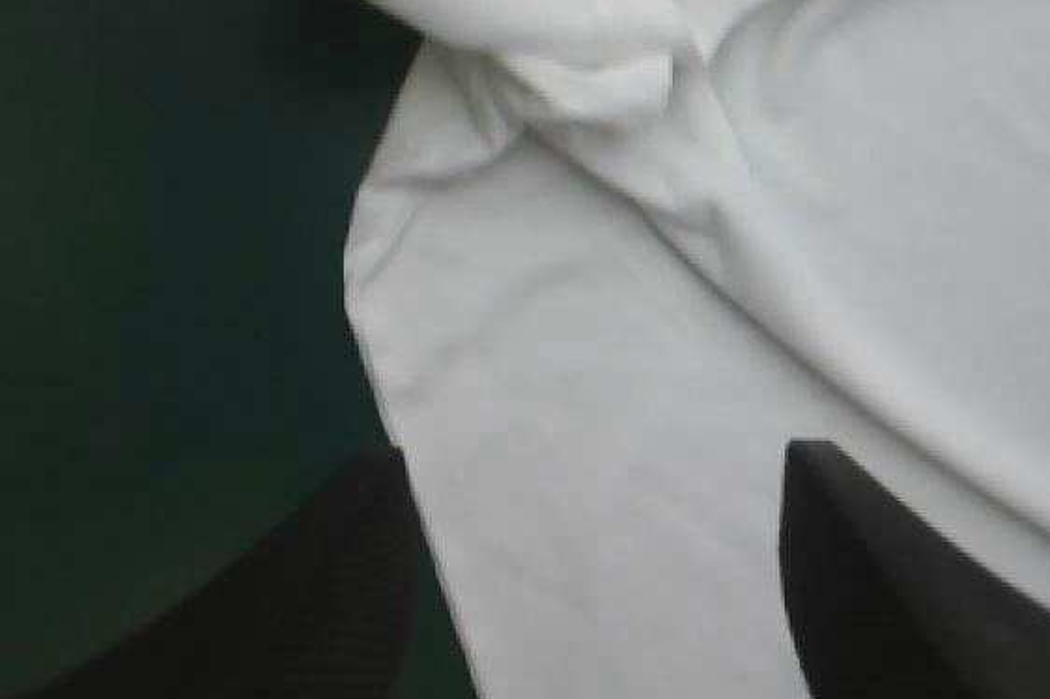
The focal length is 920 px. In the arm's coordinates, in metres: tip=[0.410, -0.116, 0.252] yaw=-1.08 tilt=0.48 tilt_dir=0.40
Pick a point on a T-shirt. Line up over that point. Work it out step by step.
T-shirt: at (766, 154)
Going straight down, the gripper lands at: (571, 429)
Error right in the picture ≈ 0.064 m
Error up in the picture ≈ 0.085 m
Picture right, in the arm's axes = (cos(yaw), sin(yaw)) = (cos(-1.08), sin(-1.08)) = (0.471, -0.882)
Picture up, in the arm's axes = (-sin(yaw), cos(yaw)) = (0.882, 0.471)
Move = error right * picture right + error up * picture up = 0.064 * (0.471, -0.882) + 0.085 * (0.882, 0.471) = (0.105, -0.016) m
Target = tip + move = (0.410, -0.116) + (0.105, -0.016) = (0.515, -0.132) m
Length of the move = sqrt(0.105^2 + (-0.016)^2) = 0.106 m
Lined up before the move (within 0.02 m)? 0.106 >= 0.02, so no
